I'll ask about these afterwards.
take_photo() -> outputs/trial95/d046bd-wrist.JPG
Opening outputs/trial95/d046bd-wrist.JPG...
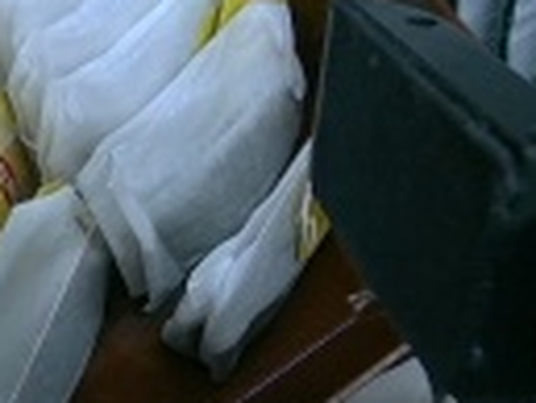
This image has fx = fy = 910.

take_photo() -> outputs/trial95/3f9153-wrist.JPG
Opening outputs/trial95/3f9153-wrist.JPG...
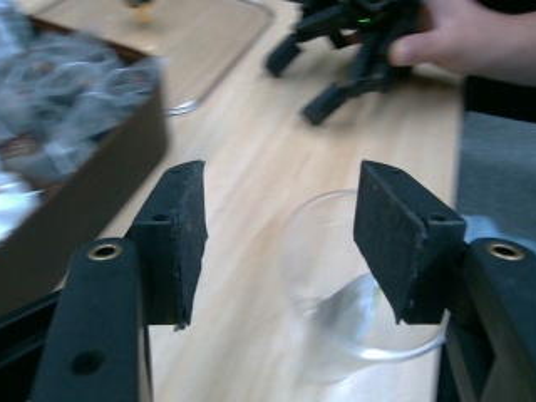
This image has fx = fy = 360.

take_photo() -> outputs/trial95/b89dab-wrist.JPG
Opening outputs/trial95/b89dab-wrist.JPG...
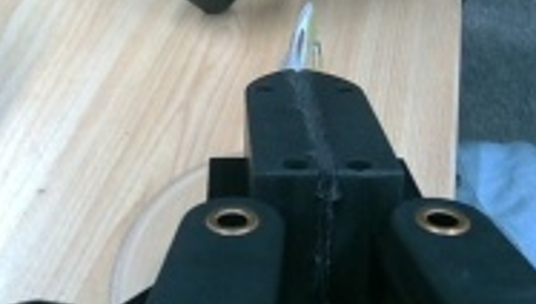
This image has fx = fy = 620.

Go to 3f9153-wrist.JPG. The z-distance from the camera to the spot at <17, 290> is 184 millimetres.
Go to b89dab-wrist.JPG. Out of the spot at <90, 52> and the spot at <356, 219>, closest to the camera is the spot at <356, 219>.
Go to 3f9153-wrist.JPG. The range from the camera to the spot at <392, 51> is 286 millimetres.
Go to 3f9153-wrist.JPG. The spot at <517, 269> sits 68 millimetres from the camera.
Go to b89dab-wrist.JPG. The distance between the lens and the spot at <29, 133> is 252 millimetres.
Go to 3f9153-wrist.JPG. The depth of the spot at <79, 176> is 197 millimetres.
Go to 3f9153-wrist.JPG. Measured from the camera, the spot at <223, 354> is 204 millimetres away.
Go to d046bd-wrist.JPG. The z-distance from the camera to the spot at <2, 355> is 139 millimetres.
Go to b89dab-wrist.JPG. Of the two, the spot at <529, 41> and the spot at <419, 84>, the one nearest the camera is the spot at <419, 84>.
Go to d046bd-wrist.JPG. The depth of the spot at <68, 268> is 151 millimetres.
